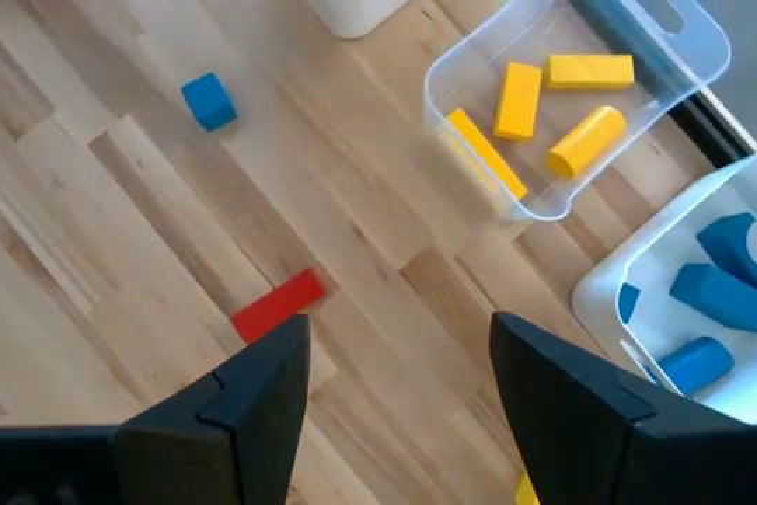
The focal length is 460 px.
From the red block at pixel (299, 293), the spot where the yellow bar at pixel (519, 93) is lies, in the camera's frame, 181 mm right, 165 mm up and 9 mm forward.
The yellow cylinder at pixel (600, 128), as compared with the red block at pixel (299, 293), is found further to the right in the image.
Horizontal side of the blue block at pixel (707, 288) where the fingertips appear: left
